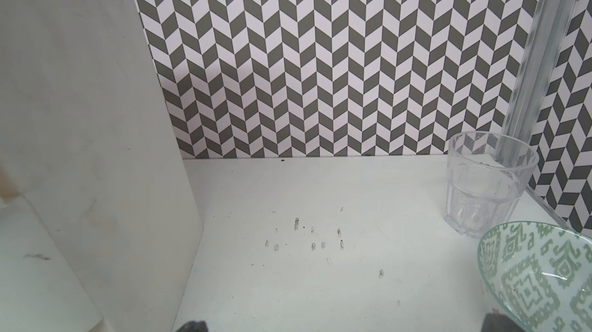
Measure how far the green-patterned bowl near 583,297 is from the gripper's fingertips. 24.4 cm, roughly.
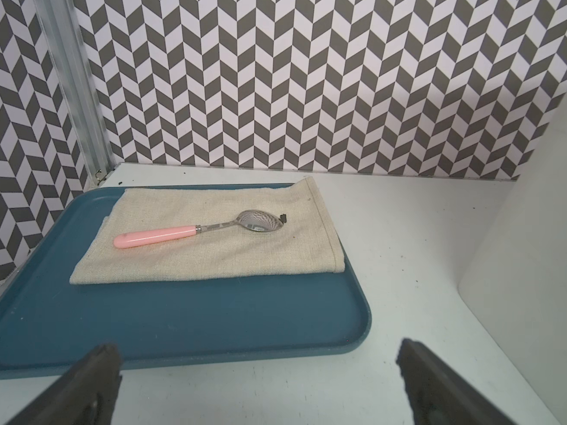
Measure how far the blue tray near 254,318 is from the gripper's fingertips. 16.6 cm, roughly.
